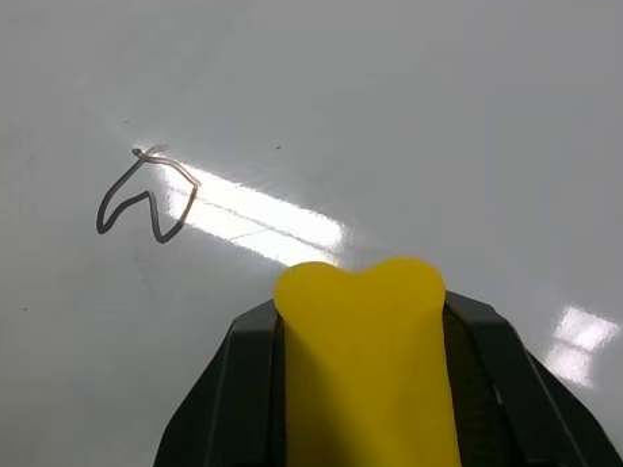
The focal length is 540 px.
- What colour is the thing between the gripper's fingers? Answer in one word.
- Yellow
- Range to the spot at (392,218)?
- 12.2 cm
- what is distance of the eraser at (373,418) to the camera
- 8.3 cm
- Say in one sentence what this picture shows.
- It shows a yellow object between black gripper fingers in front of a shiny, pale surface with a dark looped line on it.
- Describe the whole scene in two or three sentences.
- A glossy, pale grey or white surface fills the view, with bright reflections of light on it and a dark, irregular looped line at the upper left. At the bottom, a yellow object with a two-lobed top sits between two black gripper fingers.
